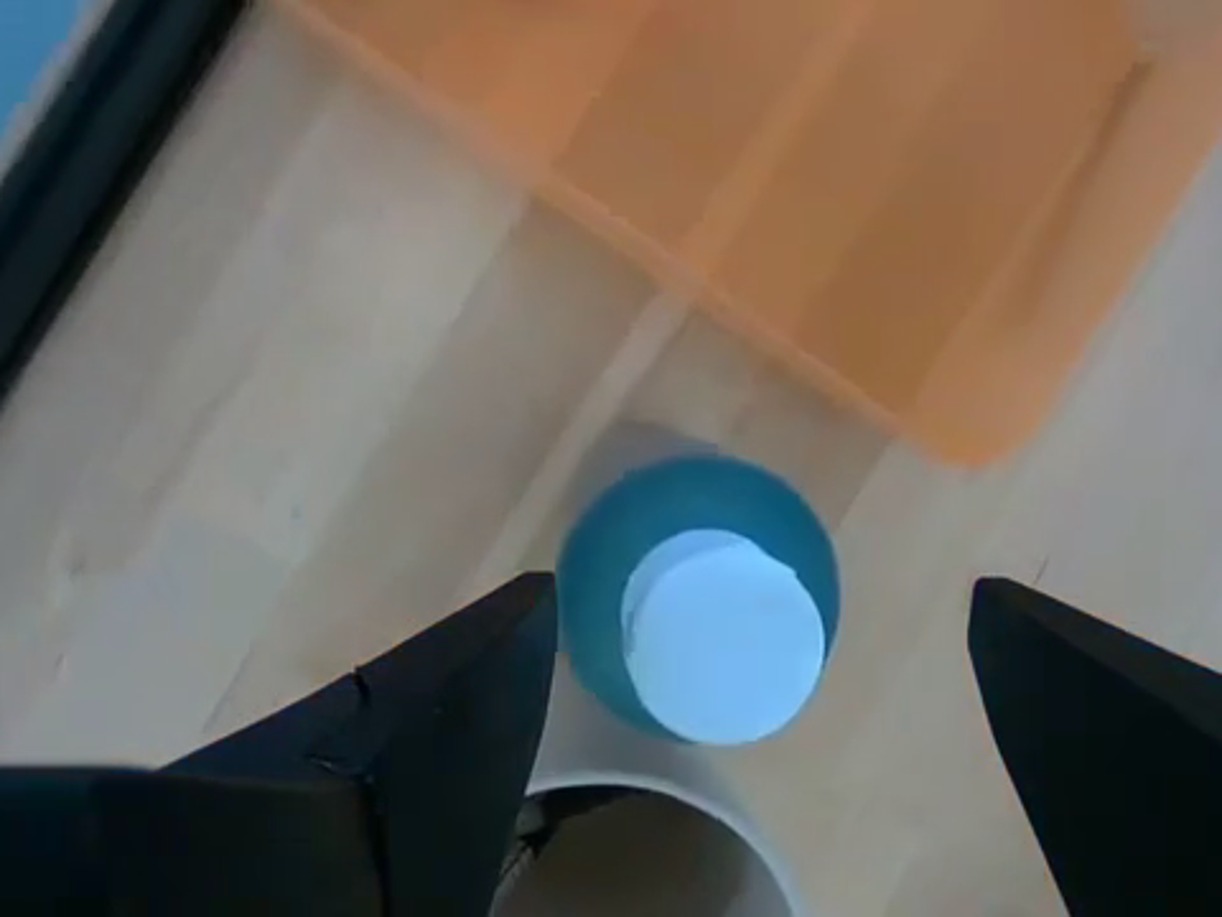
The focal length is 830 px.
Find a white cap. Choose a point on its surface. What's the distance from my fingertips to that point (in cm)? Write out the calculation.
Where the fingertips would meet: pixel (761, 611), depth ≈ 11.0 cm
White cap: pixel (719, 612), depth ≈ 11.1 cm
Forward = object depth - fingertip depth = 11.1 - 11.0 = 0.1 cm
Right of the fingertips ≈ -0.5 cm
Down from the fingertips ≈ 0.0 cm
Total distance = √(forward² + right² + down²) = √(0.1² + (-0.5)² + 0.0²) = 0.5 cm
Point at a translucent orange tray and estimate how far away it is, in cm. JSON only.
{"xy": [894, 169], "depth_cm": 26.9}
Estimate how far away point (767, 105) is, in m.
0.262
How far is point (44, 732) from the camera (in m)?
0.254
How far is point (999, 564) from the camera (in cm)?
28.7
